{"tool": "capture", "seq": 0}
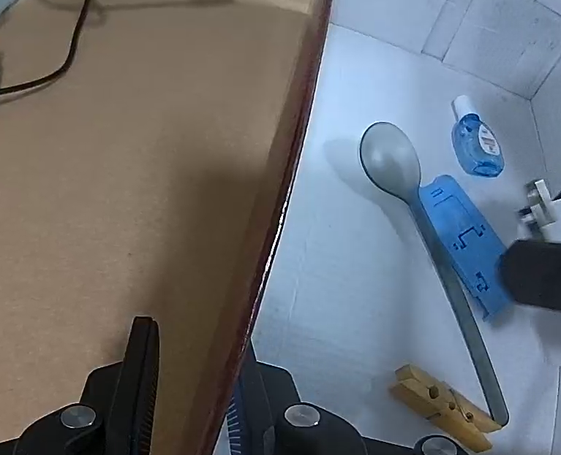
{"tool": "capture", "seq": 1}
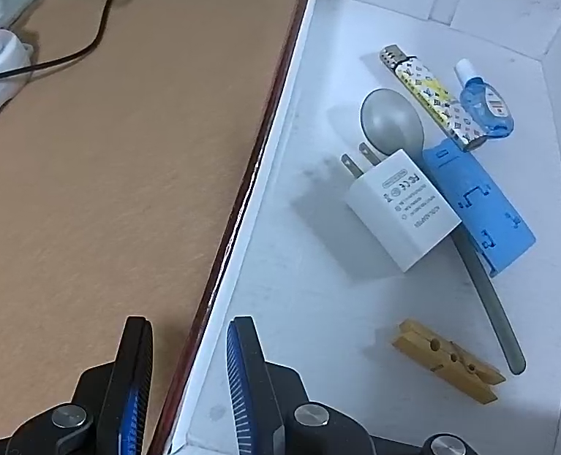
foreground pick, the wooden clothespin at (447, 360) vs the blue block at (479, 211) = The wooden clothespin.
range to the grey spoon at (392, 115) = 9.2 in.
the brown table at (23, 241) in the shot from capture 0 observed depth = 7.1 in.
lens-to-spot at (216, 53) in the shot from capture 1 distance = 10.4 in.
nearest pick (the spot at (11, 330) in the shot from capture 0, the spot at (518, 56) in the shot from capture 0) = The spot at (11, 330) in the shot from capture 0.
